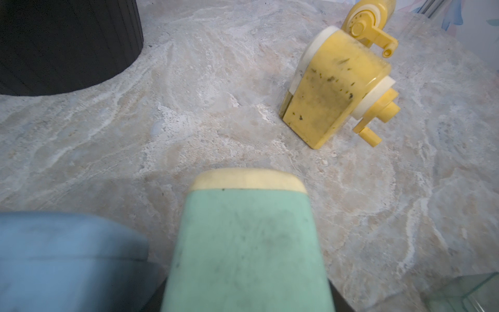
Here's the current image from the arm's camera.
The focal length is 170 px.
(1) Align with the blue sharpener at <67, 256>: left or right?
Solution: left
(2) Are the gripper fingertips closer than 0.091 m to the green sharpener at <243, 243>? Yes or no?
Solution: Yes.
